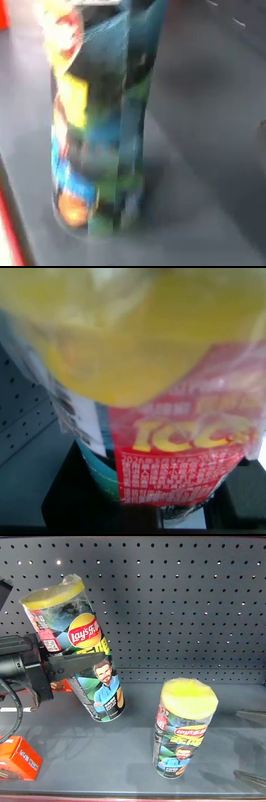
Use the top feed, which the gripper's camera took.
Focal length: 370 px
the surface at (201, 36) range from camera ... 45.8 centimeters
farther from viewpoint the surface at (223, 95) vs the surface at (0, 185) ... the surface at (223, 95)
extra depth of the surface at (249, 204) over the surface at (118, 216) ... 4.3 centimeters
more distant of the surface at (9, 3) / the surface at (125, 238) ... the surface at (9, 3)
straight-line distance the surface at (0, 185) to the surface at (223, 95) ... 23.2 centimeters
